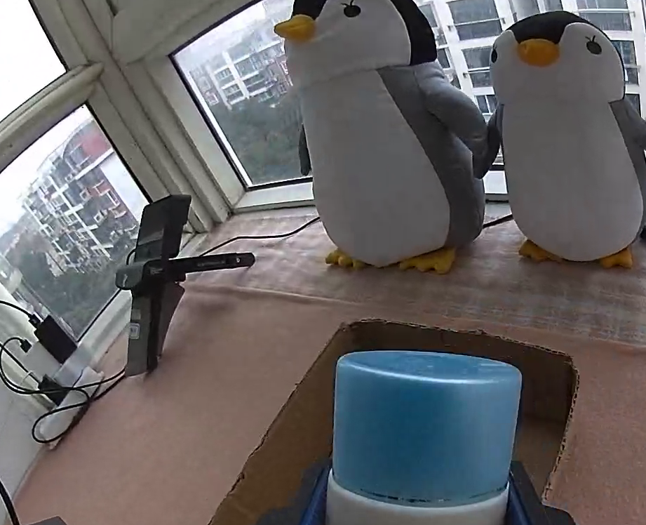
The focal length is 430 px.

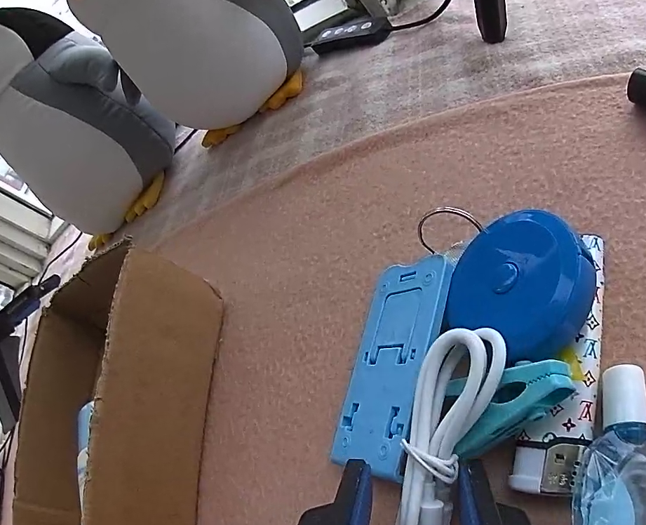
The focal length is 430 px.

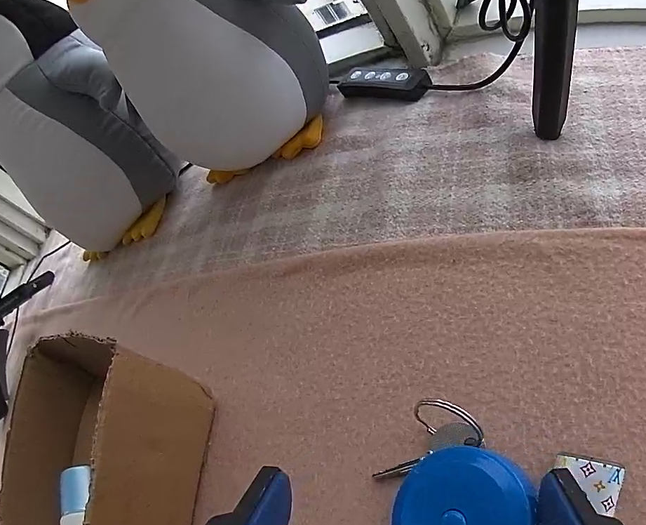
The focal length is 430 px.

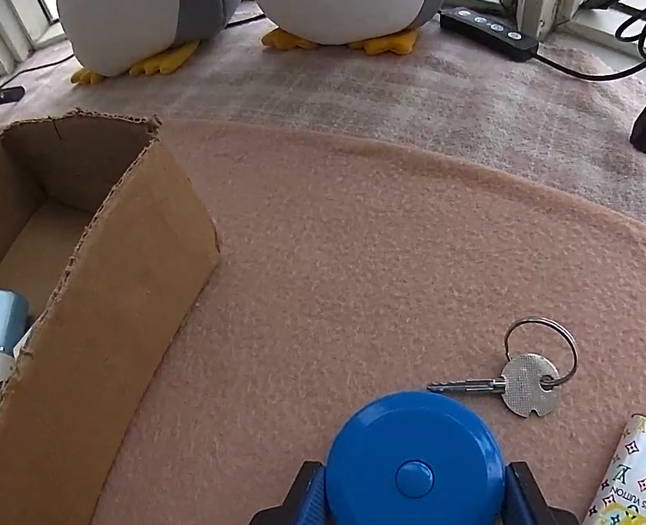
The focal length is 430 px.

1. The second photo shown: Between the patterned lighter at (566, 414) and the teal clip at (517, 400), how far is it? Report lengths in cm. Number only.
1.7
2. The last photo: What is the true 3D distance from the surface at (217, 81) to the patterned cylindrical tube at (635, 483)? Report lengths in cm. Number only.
30.2
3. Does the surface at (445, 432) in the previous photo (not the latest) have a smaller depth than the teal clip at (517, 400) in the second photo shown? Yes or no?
No.
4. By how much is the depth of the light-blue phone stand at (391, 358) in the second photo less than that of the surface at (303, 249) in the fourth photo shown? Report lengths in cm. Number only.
2.9
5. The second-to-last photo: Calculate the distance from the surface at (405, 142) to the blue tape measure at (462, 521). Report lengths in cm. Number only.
19.2
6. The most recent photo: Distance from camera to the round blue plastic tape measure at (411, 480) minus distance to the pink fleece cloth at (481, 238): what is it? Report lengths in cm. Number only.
-6.2
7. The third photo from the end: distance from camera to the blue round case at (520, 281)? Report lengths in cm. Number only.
11.3
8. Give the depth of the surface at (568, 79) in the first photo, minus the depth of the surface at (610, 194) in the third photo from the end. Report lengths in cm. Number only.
12.0
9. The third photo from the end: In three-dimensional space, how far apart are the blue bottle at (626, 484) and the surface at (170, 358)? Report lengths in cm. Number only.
18.5
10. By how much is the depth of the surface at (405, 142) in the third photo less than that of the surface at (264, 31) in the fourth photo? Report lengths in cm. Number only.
6.9
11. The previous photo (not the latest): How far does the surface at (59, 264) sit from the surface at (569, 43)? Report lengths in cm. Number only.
60.6
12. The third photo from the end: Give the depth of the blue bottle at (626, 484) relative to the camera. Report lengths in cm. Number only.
7.6
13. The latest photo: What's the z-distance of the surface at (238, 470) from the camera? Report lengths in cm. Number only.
12.6
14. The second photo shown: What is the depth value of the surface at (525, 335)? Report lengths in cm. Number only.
10.5
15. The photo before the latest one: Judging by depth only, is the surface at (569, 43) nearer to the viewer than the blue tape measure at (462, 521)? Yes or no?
No.
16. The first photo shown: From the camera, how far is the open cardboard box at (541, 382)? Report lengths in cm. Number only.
21.9
